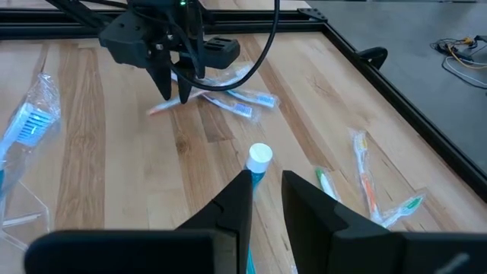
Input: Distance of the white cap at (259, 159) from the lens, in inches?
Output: 9.1in
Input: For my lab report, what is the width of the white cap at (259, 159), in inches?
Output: 0.8in
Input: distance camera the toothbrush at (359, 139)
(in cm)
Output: 38.3cm
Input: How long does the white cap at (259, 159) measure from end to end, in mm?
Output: 29mm
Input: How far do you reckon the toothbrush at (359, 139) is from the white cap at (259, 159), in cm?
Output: 22.5cm
